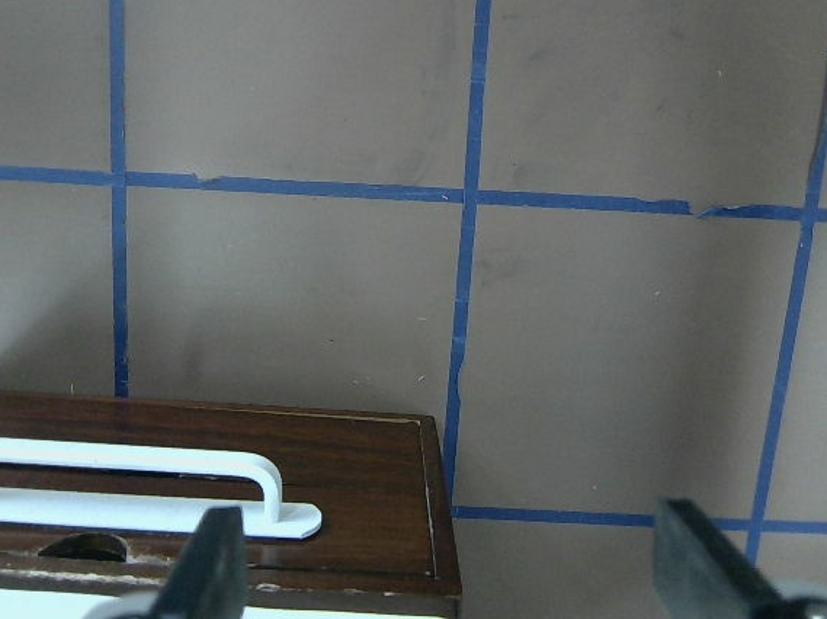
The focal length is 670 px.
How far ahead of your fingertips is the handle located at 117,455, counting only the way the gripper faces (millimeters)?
166 millimeters.
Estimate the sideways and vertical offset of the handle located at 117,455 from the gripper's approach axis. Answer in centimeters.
Left 14.8 centimeters and down 4.7 centimeters.
